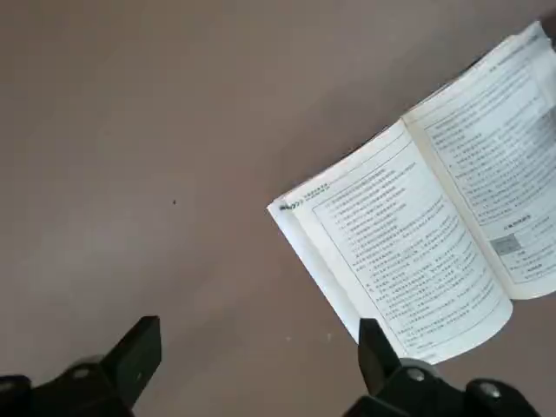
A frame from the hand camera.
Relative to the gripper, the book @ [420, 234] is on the right.
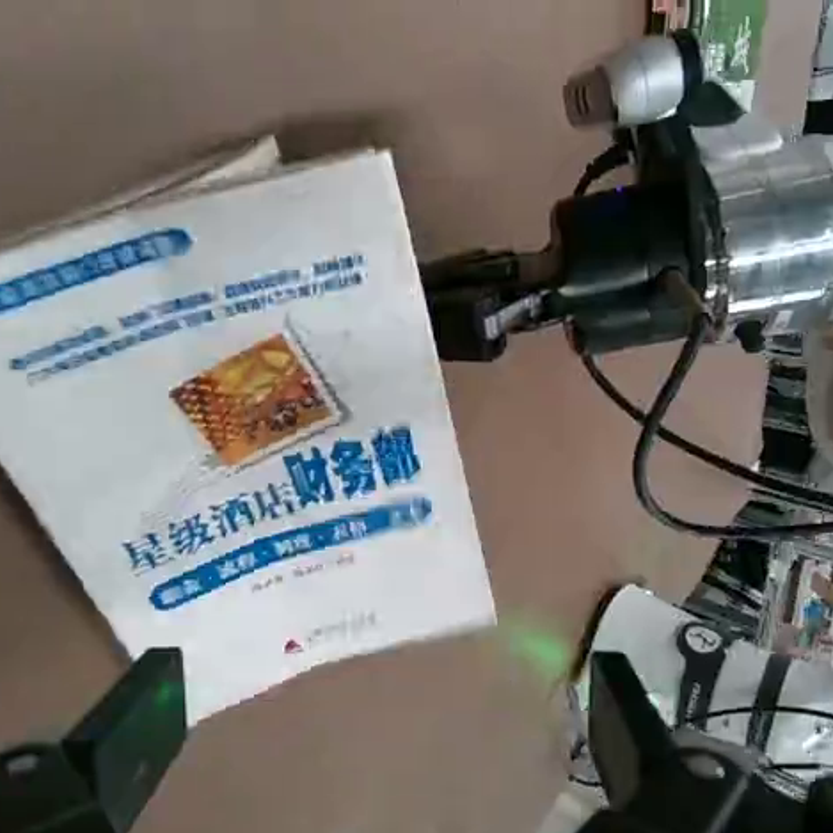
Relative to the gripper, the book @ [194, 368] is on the left.
